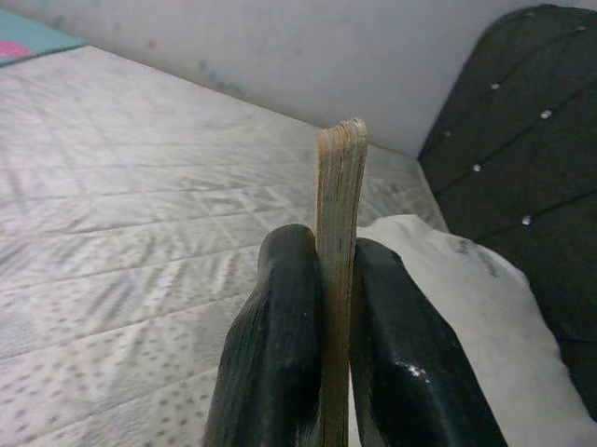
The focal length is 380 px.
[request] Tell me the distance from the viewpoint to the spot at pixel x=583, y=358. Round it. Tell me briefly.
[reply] 54 centimeters from the camera.
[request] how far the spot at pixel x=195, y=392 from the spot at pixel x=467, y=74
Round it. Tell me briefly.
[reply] They're about 115 centimeters apart.
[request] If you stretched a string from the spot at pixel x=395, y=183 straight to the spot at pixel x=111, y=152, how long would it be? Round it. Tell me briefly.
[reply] That's roughly 75 centimeters.
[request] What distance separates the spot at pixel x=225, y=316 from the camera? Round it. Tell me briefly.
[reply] The camera is 55 centimeters from the spot at pixel x=225, y=316.
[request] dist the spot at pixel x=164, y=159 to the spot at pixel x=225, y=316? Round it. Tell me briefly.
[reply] Around 44 centimeters, point to point.
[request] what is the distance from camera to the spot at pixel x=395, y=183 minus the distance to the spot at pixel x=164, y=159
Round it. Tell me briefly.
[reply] 28 centimeters.
